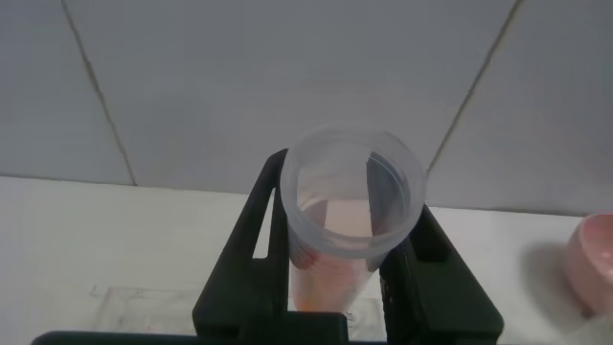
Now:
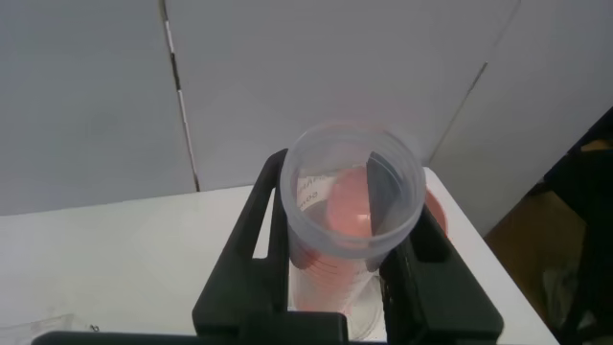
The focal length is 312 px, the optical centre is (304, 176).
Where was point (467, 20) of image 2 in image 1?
out of view
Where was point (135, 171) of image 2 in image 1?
hidden
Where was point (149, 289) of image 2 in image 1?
hidden
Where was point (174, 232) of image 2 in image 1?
hidden
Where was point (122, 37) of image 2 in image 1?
[450, 58]
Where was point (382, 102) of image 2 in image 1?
out of view
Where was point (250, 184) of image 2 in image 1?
[460, 207]
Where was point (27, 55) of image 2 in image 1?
[370, 64]
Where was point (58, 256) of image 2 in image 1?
hidden
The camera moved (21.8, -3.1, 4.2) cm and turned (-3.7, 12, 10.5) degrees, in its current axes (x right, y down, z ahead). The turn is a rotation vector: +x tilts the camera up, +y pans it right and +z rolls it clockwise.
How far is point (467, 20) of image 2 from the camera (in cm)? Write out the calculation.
Match in image 1: out of view, so can't triangulate
Depth by eye ≈ 36.8 cm
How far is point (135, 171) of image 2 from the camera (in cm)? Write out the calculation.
Match in image 1: hidden, so can't triangulate
Depth by eye ≈ 39.2 cm
